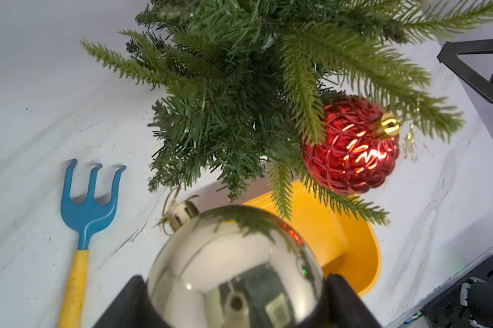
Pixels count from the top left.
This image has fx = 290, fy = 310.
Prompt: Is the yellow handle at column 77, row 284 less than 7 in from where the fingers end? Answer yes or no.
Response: no

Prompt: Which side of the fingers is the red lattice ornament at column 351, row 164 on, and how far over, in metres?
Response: Lining my fingers up with the red lattice ornament at column 351, row 164 takes a sideways move of 0.061 m to the right.

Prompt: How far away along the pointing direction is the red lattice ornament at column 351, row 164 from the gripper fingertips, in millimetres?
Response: The forward distance from the fingertips along the gripper's axis to the red lattice ornament at column 351, row 164 is 72 mm.

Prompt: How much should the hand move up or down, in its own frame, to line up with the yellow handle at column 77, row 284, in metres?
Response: The up/down move of the end effector in its own frame that lines it up with the yellow handle at column 77, row 284 is 0.238 m down.

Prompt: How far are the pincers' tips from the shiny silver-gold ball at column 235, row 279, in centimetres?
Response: The gap between the jaw tips and the shiny silver-gold ball at column 235, row 279 is about 2.9 cm.

